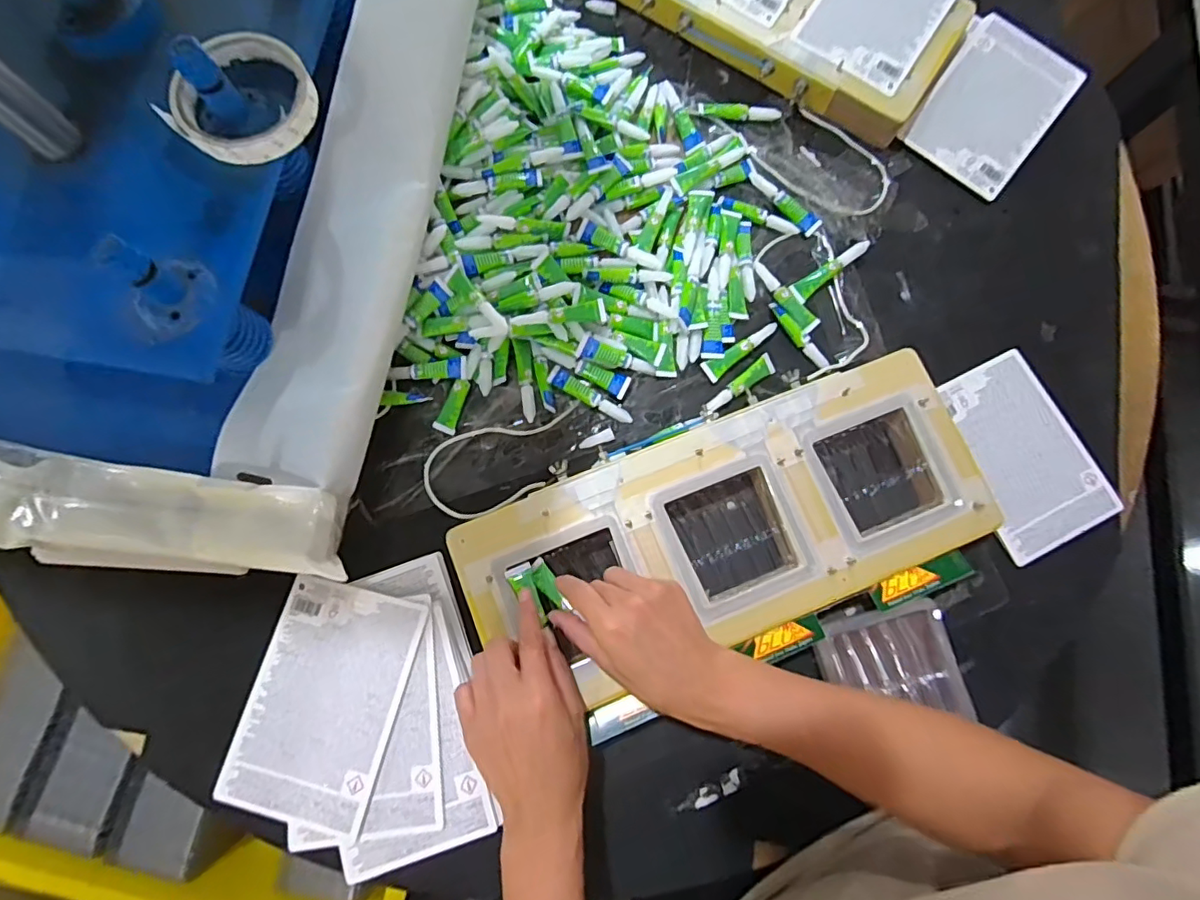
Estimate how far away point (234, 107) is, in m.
0.367
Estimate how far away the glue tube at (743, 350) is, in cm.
51.4
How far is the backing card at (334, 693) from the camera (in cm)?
43.2
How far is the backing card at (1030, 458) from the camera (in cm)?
51.0
